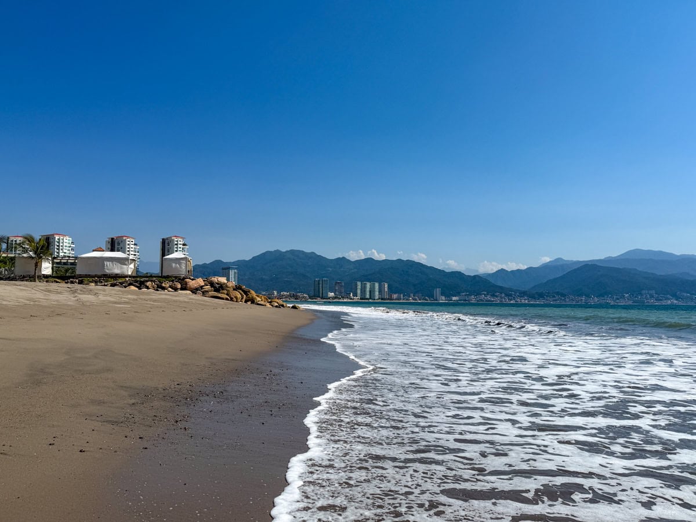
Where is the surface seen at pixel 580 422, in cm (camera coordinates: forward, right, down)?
(568, 295, 205)

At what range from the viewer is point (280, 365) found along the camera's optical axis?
9.32 metres

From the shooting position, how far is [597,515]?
319 centimetres

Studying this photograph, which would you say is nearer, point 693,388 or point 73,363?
point 73,363

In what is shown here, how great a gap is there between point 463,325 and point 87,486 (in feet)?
93.1

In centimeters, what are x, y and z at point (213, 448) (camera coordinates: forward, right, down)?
(410, -123, 171)

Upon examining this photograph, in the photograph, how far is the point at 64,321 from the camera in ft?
33.7

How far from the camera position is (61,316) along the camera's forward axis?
11148 mm

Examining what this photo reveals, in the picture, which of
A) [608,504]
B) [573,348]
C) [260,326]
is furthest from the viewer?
[260,326]

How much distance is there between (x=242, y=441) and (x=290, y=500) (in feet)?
4.34

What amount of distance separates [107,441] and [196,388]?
2462 mm

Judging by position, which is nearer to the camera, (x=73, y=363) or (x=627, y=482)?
(x=627, y=482)

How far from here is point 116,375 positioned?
6.40 m

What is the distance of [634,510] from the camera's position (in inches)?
130

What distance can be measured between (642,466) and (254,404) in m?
4.34

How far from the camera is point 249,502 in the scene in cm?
311

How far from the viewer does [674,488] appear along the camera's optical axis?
3.68m

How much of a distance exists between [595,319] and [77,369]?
37920 millimetres

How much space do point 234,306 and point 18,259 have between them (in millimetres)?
28726

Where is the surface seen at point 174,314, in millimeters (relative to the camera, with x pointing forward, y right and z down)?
(16703, -6456, 1979)

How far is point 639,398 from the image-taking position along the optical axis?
7.16 m

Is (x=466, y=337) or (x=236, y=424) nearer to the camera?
(x=236, y=424)

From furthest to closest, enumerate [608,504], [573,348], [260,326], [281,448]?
[260,326], [573,348], [281,448], [608,504]
